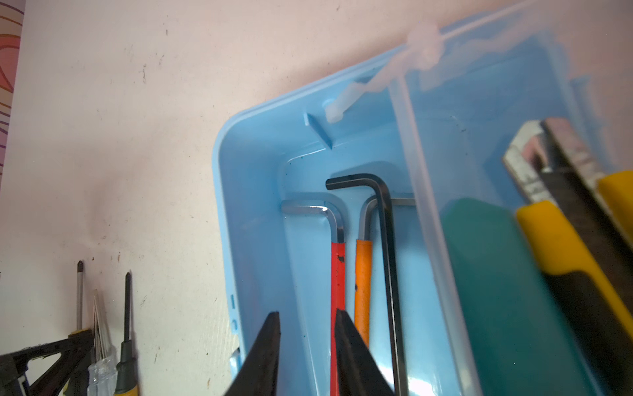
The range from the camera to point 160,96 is 0.236 meters.
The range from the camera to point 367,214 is 0.165 meters.
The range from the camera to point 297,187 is 0.182 meters.
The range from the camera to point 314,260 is 0.176 meters.
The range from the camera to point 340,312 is 0.093 meters.
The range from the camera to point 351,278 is 0.167 meters.
